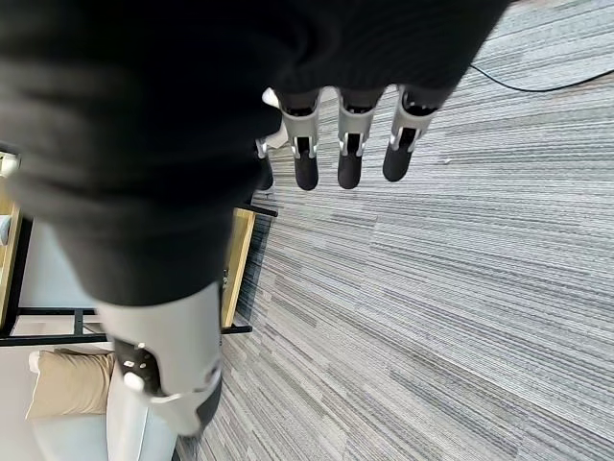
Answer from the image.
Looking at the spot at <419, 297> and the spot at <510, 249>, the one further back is the spot at <419, 297>.
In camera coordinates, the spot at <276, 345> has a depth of 1171 mm.
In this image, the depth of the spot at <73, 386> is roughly 1518 mm.
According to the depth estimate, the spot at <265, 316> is 1267 mm from the camera.
